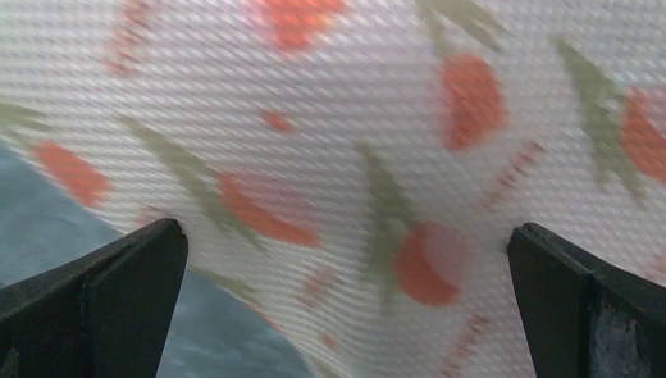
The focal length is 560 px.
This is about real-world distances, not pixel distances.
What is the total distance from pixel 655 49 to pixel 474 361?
9.3 centimetres

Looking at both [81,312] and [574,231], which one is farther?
[574,231]

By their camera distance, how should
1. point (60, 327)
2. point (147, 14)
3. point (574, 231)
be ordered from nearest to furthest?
point (60, 327) < point (147, 14) < point (574, 231)

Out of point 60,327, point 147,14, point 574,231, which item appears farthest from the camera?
point 574,231

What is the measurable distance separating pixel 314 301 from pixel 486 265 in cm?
4.5

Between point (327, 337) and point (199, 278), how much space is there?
6.2 cm

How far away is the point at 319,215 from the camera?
12.9 cm

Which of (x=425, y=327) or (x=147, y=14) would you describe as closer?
(x=147, y=14)

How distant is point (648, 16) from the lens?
118 millimetres

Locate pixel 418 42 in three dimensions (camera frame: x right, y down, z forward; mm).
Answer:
(17, -29, 109)

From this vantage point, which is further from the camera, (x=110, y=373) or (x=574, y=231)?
(x=574, y=231)

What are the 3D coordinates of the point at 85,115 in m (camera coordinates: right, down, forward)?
(-0.055, -0.016, 0.127)

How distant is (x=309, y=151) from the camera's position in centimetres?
12.0

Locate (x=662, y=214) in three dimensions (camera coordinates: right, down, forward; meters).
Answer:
(0.083, 0.006, 0.134)

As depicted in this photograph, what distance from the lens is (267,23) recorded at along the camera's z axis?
10.9 centimetres

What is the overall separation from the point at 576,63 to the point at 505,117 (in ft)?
0.068

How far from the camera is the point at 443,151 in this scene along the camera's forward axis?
0.393 ft

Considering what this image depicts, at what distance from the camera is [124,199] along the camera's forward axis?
5.37 inches

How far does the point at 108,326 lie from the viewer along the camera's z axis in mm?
110

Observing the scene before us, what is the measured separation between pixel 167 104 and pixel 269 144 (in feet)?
0.076

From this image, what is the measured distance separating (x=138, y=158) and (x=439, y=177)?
68 millimetres

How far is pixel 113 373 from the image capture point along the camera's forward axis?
112mm

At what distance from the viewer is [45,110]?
5.09 inches
